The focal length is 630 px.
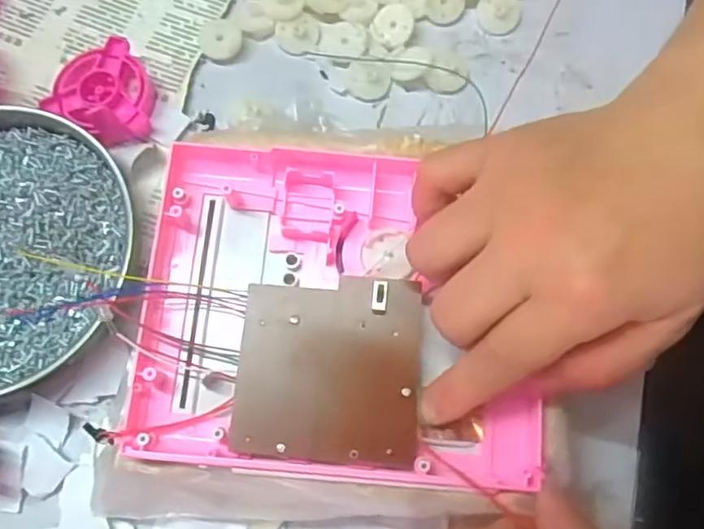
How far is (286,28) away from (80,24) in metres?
0.113

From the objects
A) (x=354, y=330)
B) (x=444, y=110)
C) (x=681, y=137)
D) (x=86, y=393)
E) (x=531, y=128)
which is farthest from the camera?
(x=444, y=110)

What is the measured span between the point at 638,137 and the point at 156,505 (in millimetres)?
230

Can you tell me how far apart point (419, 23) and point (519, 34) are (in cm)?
5.4

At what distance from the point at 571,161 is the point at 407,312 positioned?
0.288 ft

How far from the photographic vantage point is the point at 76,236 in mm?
296

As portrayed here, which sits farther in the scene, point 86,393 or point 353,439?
point 86,393

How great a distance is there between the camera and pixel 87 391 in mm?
286

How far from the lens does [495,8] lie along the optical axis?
0.339 m

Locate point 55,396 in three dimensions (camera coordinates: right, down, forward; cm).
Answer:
(-13.3, 5.9, 28.3)

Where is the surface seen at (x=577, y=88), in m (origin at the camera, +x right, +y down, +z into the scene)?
(0.120, -0.093, 0.335)

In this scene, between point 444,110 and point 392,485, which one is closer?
point 392,485

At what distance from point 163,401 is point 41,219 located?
4.31 inches

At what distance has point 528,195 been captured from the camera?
21.7 centimetres

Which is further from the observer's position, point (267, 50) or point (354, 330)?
point (267, 50)

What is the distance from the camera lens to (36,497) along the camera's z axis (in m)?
0.276

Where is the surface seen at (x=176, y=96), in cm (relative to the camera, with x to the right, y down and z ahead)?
(-9.1, -8.8, 32.9)

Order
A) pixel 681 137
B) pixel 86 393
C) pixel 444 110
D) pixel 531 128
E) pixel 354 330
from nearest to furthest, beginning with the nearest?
pixel 681 137, pixel 531 128, pixel 354 330, pixel 86 393, pixel 444 110

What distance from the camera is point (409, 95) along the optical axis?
1.083ft

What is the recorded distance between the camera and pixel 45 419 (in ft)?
0.946

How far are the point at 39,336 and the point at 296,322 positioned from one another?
0.122 metres

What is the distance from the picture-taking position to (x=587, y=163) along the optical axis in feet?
0.703

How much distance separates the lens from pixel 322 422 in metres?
0.250
